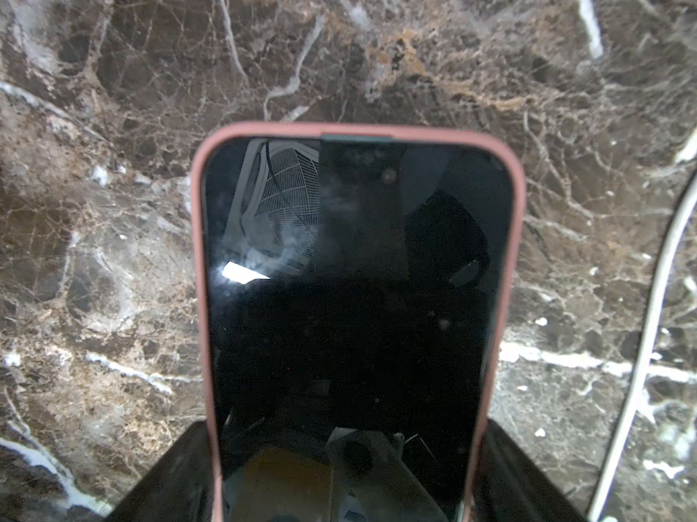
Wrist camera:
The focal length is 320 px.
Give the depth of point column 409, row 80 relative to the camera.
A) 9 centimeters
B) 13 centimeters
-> B)
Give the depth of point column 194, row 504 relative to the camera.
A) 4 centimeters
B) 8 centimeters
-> B)
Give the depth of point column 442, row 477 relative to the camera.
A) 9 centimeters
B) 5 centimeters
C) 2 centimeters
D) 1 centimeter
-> A)
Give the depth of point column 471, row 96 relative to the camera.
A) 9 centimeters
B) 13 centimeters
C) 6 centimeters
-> B)
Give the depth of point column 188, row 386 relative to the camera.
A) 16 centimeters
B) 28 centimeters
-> A)
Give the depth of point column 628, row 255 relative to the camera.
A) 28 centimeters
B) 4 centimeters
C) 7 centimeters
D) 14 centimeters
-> D)
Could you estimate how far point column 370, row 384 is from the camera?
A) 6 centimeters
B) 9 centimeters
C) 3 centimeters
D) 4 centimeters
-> B)
